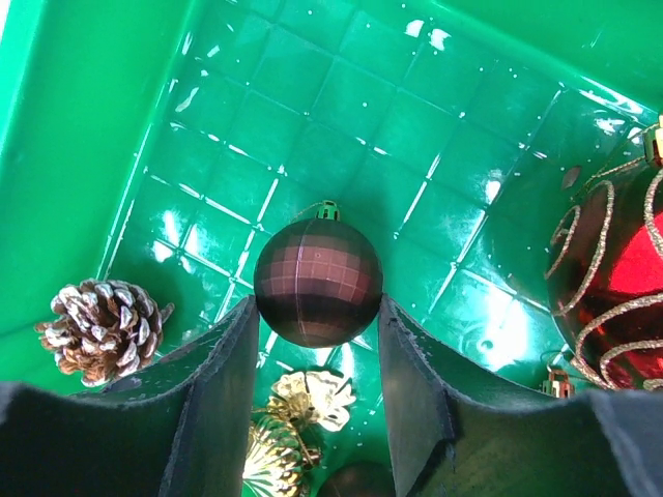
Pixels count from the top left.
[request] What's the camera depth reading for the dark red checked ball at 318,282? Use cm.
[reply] About 12.9 cm from the camera.
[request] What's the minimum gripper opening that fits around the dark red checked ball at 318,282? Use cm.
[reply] Approximately 4.4 cm.
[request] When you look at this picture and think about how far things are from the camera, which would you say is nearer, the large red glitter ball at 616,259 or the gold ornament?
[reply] Closer: the large red glitter ball
